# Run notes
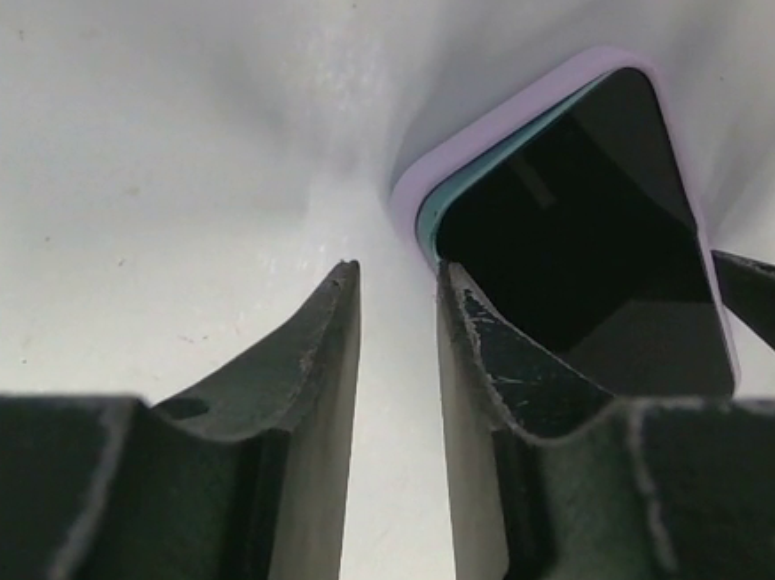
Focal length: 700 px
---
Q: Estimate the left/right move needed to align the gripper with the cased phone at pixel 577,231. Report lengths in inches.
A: 1.8 inches right
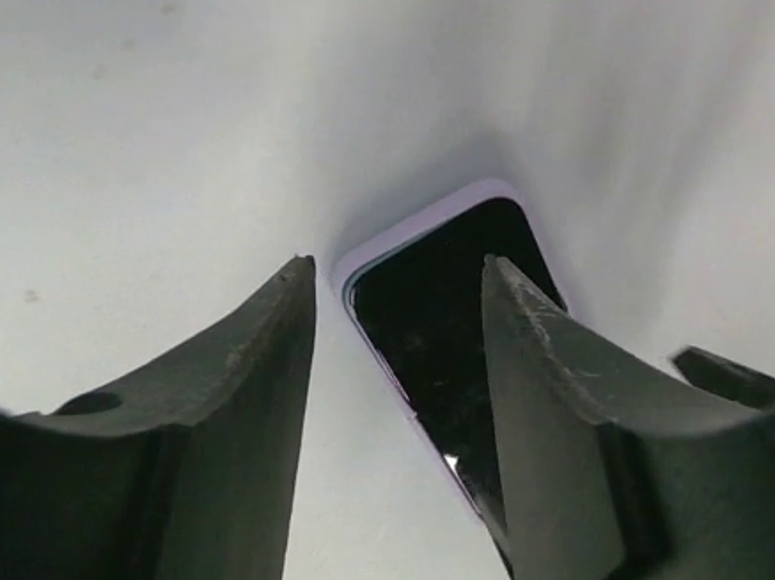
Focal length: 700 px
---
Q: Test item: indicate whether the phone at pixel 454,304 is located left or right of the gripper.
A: right
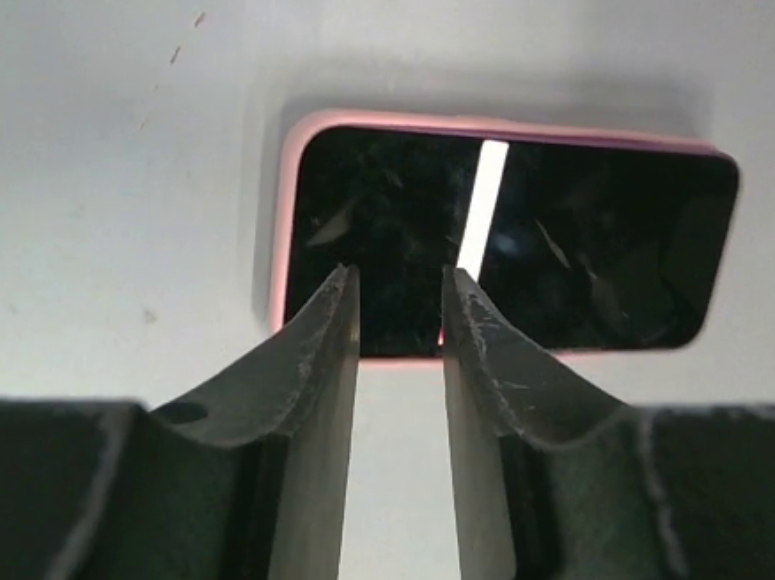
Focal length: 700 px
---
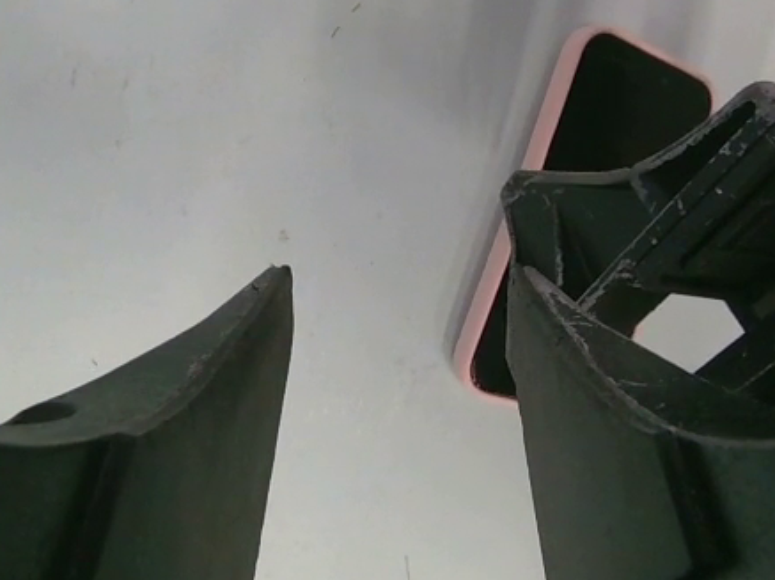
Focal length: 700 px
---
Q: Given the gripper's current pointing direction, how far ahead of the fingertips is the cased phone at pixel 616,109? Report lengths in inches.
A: about 4.7 inches
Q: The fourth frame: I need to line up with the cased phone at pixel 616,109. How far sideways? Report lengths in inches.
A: 3.4 inches right
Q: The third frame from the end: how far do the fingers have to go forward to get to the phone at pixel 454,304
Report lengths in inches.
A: about 1.8 inches
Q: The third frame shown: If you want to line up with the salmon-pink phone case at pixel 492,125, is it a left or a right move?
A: right
